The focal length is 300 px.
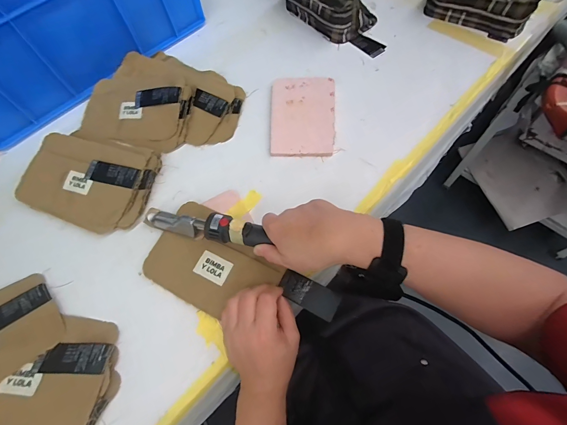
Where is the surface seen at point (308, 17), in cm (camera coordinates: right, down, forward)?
(5.5, -42.4, 64.1)

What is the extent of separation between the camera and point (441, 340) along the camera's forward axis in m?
0.472

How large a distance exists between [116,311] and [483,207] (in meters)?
1.290

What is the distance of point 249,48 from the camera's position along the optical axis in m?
0.632

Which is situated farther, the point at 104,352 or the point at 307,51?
the point at 307,51

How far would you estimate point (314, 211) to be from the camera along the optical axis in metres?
0.338

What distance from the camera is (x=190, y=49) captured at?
2.119ft

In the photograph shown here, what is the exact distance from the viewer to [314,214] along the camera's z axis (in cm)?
33.2

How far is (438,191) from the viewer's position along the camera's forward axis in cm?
130.0

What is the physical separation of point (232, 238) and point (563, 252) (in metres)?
1.312

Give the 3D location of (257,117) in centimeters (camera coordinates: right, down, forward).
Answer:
(-4.7, -17.2, 53.4)

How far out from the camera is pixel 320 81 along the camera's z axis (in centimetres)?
56.3

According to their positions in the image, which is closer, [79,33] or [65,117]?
[79,33]

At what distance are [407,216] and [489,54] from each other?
3.050 ft

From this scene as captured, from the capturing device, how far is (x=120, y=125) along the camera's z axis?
1.764ft

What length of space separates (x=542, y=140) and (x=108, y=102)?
4.454ft

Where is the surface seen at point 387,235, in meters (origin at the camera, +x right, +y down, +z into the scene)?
(0.104, 0.023, 0.294)

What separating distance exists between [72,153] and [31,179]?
0.244 ft

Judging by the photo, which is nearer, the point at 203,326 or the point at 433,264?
the point at 433,264

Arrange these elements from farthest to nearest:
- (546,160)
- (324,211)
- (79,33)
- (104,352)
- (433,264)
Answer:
1. (546,160)
2. (79,33)
3. (104,352)
4. (324,211)
5. (433,264)

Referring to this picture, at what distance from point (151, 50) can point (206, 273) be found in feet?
1.677

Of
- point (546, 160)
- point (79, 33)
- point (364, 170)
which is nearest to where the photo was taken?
point (364, 170)

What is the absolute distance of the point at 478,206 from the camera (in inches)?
46.97
